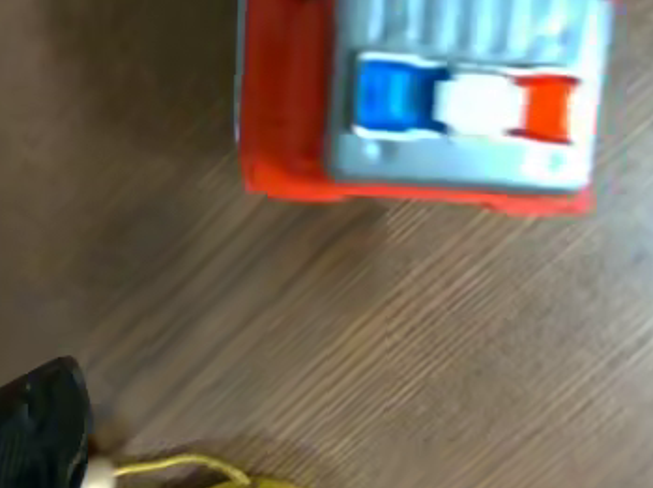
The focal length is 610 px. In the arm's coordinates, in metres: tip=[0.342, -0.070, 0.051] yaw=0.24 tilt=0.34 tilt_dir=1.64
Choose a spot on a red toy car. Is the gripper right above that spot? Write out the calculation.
Red toy car: pixel (425, 42)
Spot straight below the gripper: (368, 283)
Offset right in the image ≈ 0.003 m
Offset up in the image ≈ 0.052 m
Image right, in the arm's axes = (cos(yaw), sin(yaw)) = (cos(0.24), sin(0.24)) = (0.971, 0.238)
Image up, in the arm's axes = (-sin(yaw), cos(yaw)) = (-0.238, 0.971)
Move = offset right · image right + offset up · image up = 0.003 · (0.971, 0.238) + 0.052 · (-0.238, 0.971) = (-0.009, 0.051) m
Target = tip + move = (0.342, -0.070) + (-0.009, 0.051) = (0.333, -0.019) m
Length of the move = √((-0.009)² + 0.051²) = 0.052 m
Lined up (within 0.02 m)? 0.052 ≥ 0.02, so no
